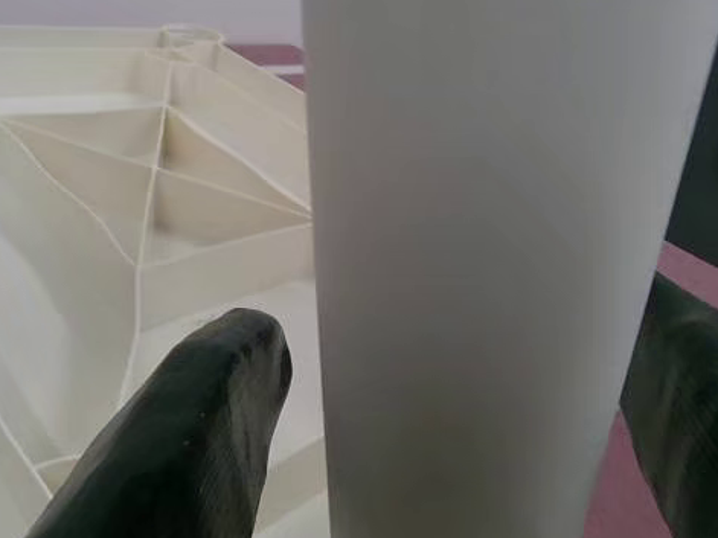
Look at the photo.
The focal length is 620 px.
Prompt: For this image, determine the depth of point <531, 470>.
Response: 69 mm

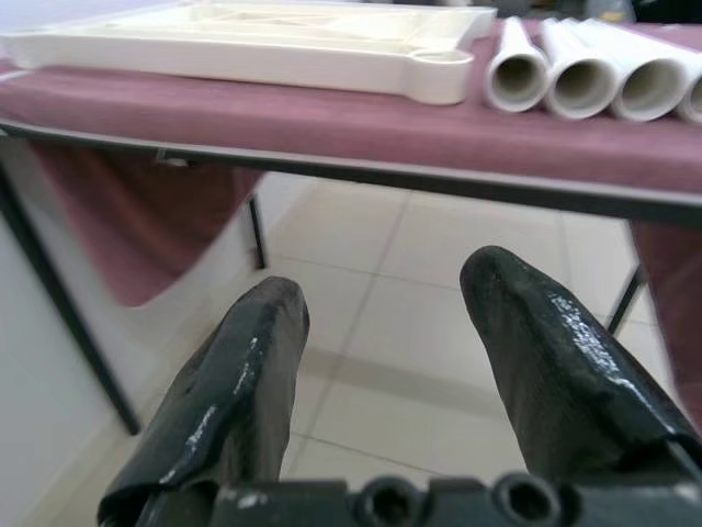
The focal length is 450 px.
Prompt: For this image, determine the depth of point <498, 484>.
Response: 56 mm

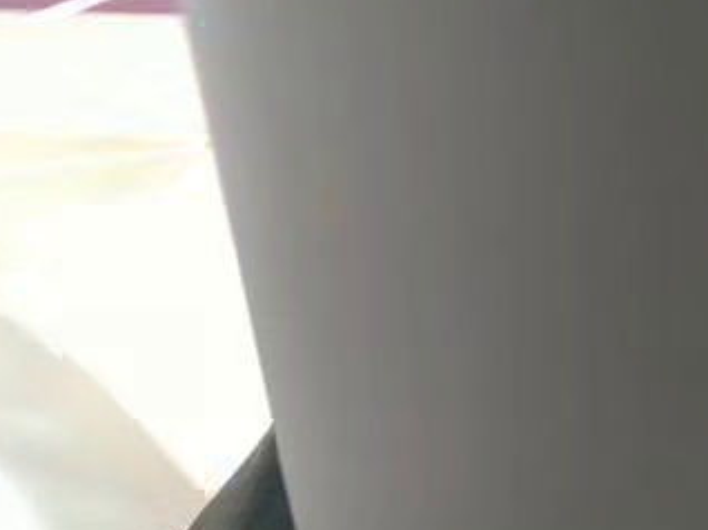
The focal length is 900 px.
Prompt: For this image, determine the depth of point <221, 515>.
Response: 75 mm

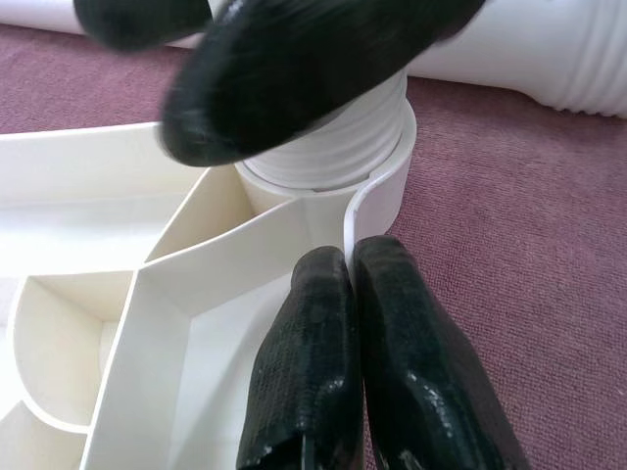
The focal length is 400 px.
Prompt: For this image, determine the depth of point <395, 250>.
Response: 82 mm

